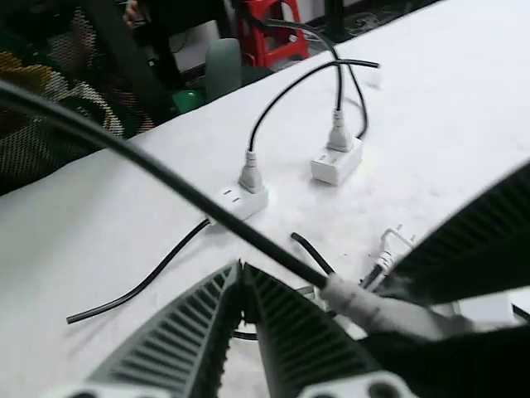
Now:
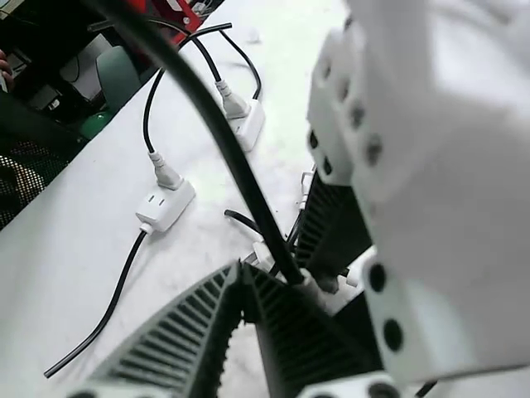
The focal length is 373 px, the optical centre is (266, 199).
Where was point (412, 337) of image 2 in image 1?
out of view
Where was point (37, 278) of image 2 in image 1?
[88, 220]
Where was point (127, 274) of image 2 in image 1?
[176, 255]
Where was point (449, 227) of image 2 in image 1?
out of view
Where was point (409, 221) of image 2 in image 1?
out of view
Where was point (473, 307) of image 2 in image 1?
out of view
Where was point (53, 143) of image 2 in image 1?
[148, 103]
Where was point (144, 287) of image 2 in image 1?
[187, 273]
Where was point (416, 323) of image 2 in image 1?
out of view
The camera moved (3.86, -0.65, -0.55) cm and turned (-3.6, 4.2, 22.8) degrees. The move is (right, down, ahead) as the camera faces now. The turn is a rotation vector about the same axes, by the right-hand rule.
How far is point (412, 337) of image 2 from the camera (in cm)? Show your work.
In image 1: out of view, so can't triangulate
Depth: about 6.6 cm
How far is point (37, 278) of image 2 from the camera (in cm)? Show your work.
In image 1: (88, 220)
Lens distortion: small
Without the rotation = (88, 220) rotated by (3.6, -4.2, -22.8) degrees = (74, 272)
Parallax in x = 74 - 37 = 37 px
Pixels from centre = 74 - 266 = -192 px
Depth = (focal length * move right - pixels from centre * move ahead) / parallax = (373 * 3.86 - (-192) * (-0.55)) / 37 = (1439.78 - 105.6) / 37 = 1334.18 / 37 = 36.1 cm
